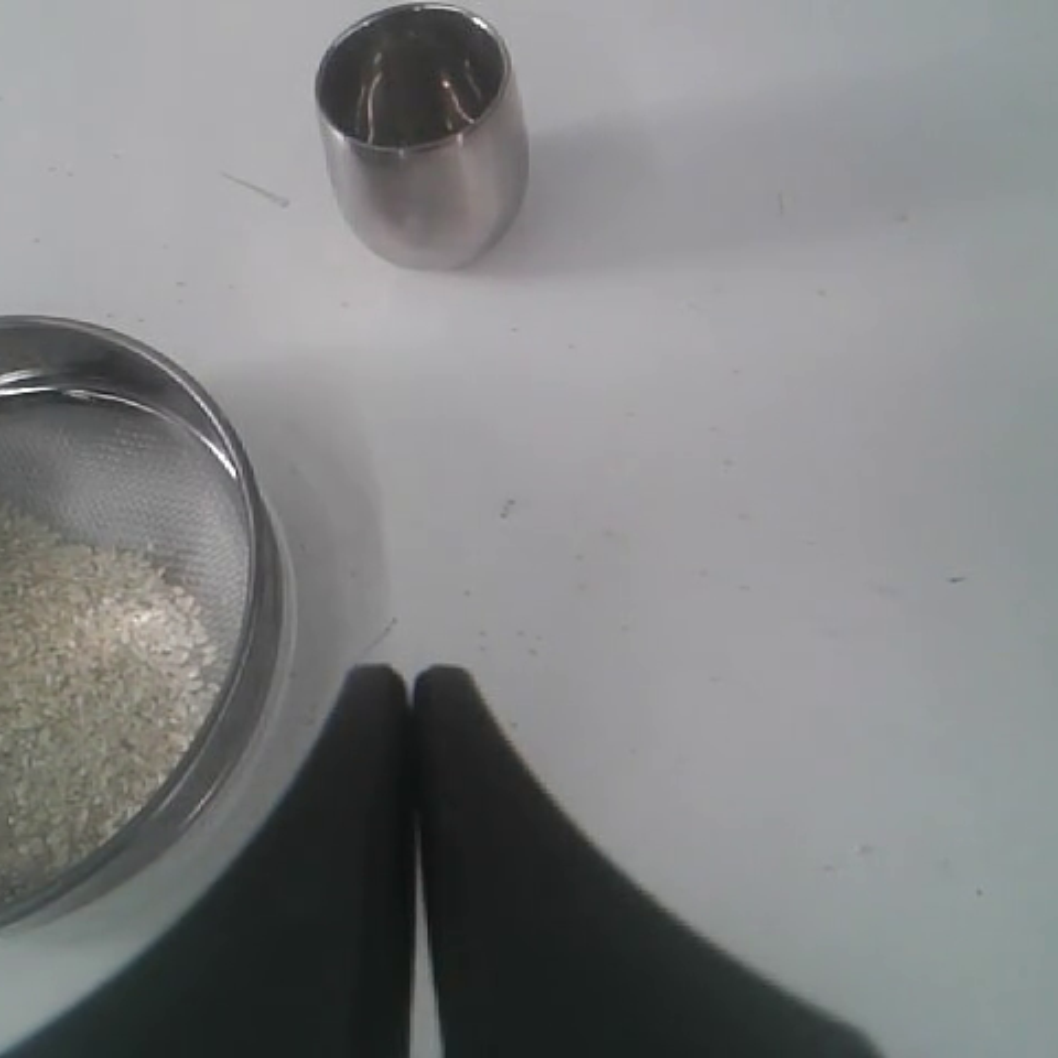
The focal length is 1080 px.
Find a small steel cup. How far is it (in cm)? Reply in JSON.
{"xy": [415, 87], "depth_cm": 40.5}
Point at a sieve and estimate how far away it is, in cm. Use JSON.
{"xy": [67, 424], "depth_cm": 42.1}
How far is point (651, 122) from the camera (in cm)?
44.4
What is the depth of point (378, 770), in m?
0.10
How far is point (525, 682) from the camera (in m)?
0.35
